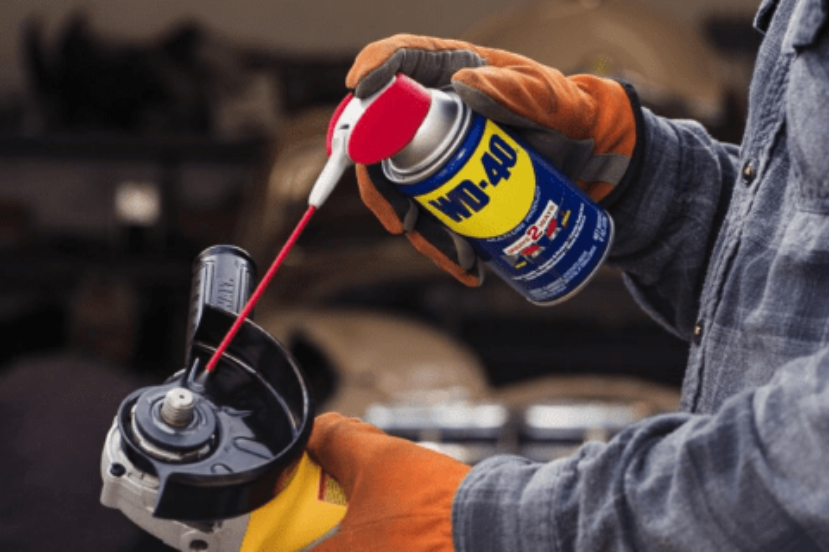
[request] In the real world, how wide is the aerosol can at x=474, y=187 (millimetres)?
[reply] 57 mm.
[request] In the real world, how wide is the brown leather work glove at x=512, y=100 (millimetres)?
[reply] 122 mm.
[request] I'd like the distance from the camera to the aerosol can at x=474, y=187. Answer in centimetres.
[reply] 79.4 cm.
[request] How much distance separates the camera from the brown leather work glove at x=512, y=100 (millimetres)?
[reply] 812 mm.
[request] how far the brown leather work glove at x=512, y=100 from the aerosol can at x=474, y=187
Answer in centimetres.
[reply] 5.2 cm.
